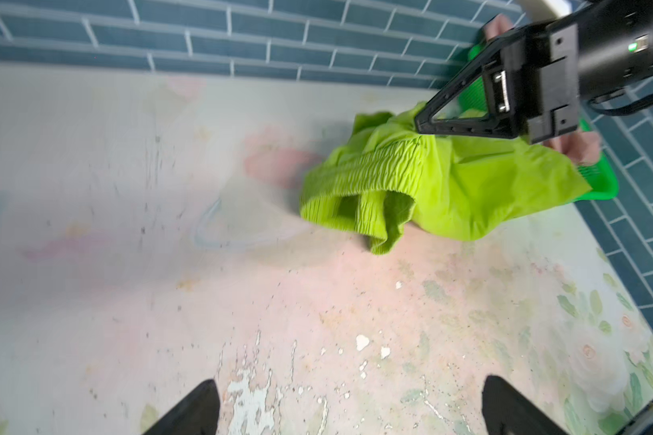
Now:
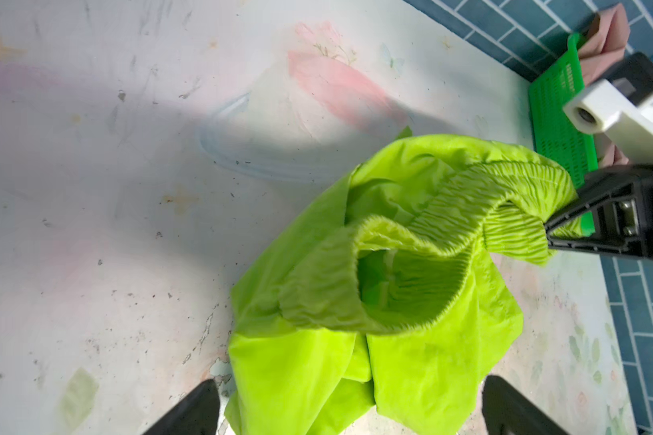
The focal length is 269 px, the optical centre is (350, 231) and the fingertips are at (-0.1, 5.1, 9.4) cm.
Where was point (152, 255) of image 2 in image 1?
[177, 323]
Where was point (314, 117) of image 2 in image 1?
[269, 195]
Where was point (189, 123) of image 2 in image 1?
[185, 232]
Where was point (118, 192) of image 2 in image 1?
[150, 290]
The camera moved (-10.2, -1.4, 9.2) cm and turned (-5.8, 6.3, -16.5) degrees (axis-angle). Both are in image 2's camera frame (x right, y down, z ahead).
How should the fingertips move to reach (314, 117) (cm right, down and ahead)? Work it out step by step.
In image 1: (269, 195)
Lens distortion: small
With the camera's turn undone = (269, 195) rotated by (5.8, -6.3, 16.5) degrees = (252, 138)
Shift in x = 252 − 314 = -62 px
Pixels from centre = 252 − 350 = -98 px
Depth = (focal length × move right − pixels from centre × move ahead) ÷ shift = (269 × (-10.2) − (-98) × 9.2) ÷ (-62) = (-2743.8 − (-901.6)) ÷ (-62) = -1842.2 ÷ (-62) = 29.7 cm
Right of the camera ≈ -4.0 cm
Down from the camera ≈ -11.7 cm
Offset = (right, down, depth) − fingertips = (-4.0, -11.7, 29.7) − (-0.1, 5.1, 9.4) = (-3.9, -16.8, 20.3) cm
Would the fingertips close on that exact spot? no
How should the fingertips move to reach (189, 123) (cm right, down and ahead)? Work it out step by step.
In image 1: (185, 232)
Lens distortion: small
With the camera's turn undone = (185, 232) rotated by (5.8, -6.3, 16.5) degrees = (150, 148)
Shift in x = 150 − 189 = -39 px
Pixels from centre = 150 − 350 = -200 px
Depth = (focal length × move right − pixels from centre × move ahead) ÷ shift = (269 × (-10.2) − (-200) × 9.2) ÷ (-39) = (-2743.8 − (-1840)) ÷ (-39) = -903.8 ÷ (-39) = 23.2 cm
Right of the camera ≈ -13.9 cm
Down from the camera ≈ -8.7 cm
Offset = (right, down, depth) − fingertips = (-13.9, -8.7, 23.2) − (-0.1, 5.1, 9.4) = (-13.8, -13.8, 13.8) cm
Would the fingertips close on that exact spot? no
